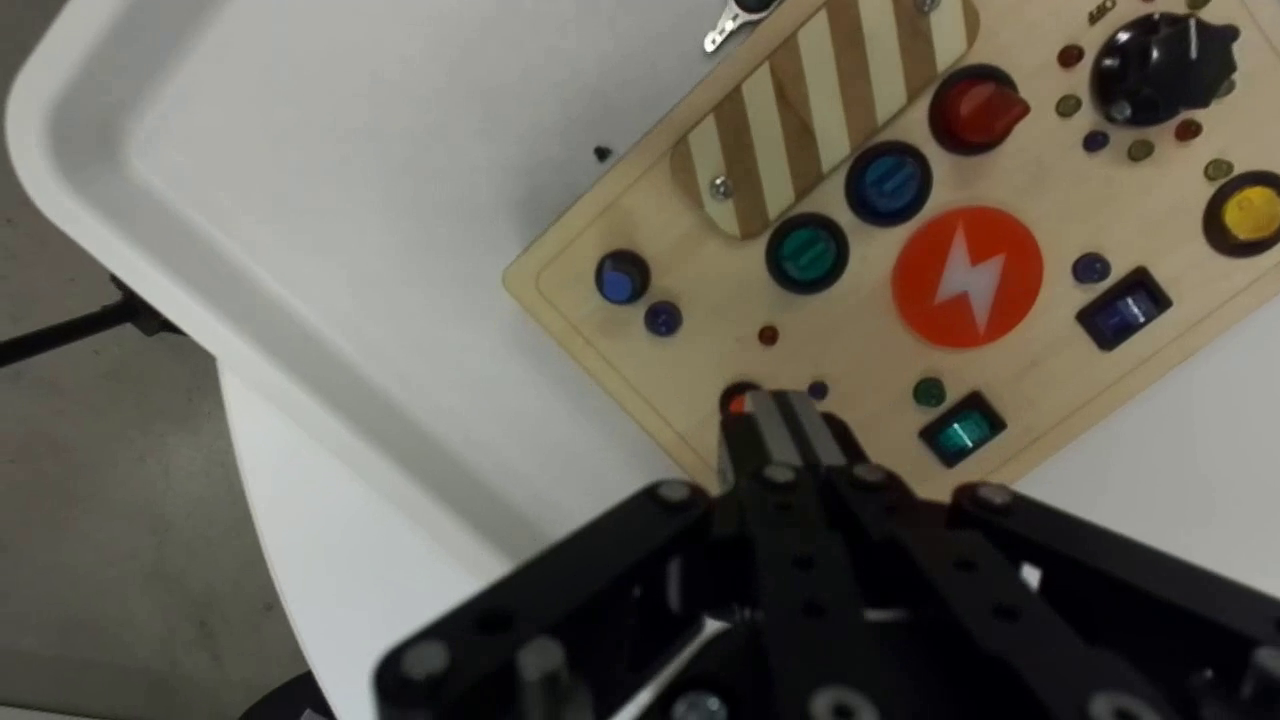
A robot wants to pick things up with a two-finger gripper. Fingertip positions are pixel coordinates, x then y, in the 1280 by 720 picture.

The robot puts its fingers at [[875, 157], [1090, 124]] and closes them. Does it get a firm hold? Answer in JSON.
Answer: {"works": false, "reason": "blocked"}

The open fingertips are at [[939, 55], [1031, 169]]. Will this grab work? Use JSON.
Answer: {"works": true}

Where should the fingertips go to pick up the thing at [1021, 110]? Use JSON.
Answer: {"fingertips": [[872, 85], [1092, 138]]}

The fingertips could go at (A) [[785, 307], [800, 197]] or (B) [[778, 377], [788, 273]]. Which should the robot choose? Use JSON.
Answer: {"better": "A", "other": "finger_hits_object"}

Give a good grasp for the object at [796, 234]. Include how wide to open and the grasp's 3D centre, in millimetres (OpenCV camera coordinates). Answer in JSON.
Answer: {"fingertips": [[768, 215], [840, 286]], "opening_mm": 28, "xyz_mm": [44, -30, 200]}

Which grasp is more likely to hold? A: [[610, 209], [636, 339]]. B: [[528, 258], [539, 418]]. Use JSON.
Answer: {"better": "A", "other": "misses"}

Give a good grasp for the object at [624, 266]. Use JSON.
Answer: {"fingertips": [[620, 332], [624, 217]]}

